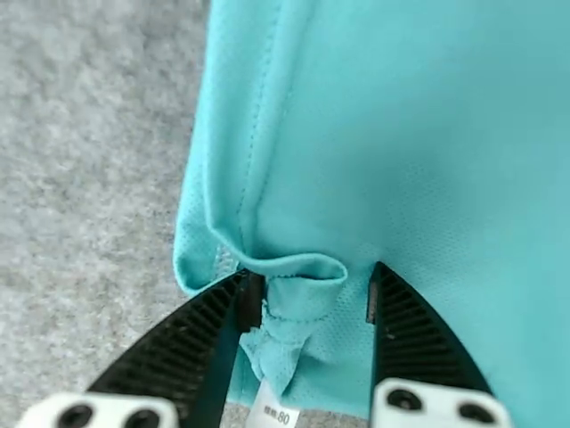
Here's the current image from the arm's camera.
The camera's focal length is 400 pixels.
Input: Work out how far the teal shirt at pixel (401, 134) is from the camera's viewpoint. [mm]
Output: 100 millimeters
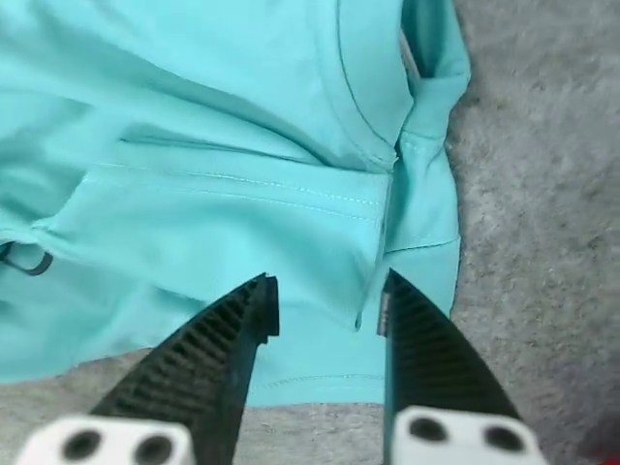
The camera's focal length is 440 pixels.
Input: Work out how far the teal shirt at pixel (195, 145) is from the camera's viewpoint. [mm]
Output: 166 millimeters
